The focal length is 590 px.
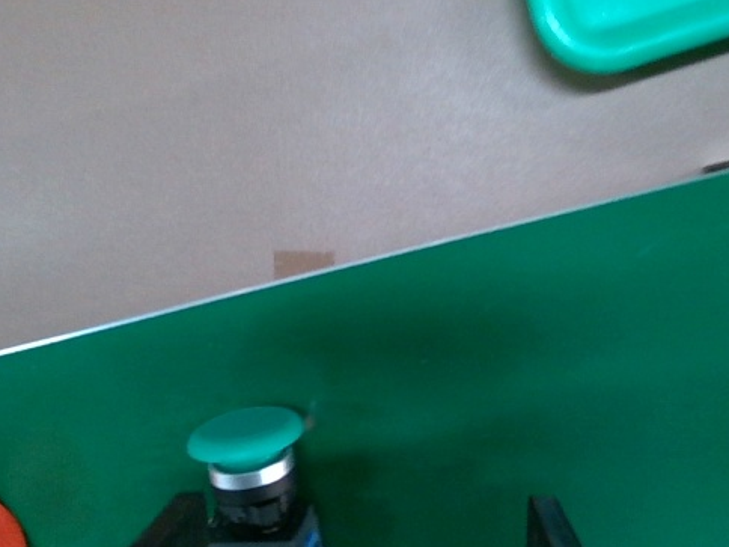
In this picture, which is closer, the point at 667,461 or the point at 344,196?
the point at 667,461

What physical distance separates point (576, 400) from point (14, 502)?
21.9 cm

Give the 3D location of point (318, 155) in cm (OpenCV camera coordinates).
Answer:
(-2.1, -5.4, 27.6)

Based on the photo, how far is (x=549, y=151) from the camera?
26.0 cm

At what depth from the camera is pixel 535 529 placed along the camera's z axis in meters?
0.133

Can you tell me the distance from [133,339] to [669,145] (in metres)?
0.238

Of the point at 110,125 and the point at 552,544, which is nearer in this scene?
the point at 552,544

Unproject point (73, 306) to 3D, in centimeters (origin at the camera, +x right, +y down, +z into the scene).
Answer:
(-14.5, 1.7, 30.1)

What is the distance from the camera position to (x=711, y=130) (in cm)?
24.9

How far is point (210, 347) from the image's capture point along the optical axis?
0.217 meters

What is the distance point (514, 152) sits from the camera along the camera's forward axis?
0.861 ft

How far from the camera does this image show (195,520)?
14.5cm

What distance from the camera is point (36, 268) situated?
0.302 metres

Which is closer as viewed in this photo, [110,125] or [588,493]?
[588,493]

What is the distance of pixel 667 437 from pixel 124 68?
0.926 ft

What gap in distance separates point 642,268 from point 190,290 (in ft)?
0.673

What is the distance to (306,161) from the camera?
277 millimetres

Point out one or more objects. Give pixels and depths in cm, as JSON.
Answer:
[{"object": "green-capped button", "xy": [253, 520], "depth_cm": 18.8}, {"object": "conveyor belt", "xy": [603, 391], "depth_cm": 19.7}]
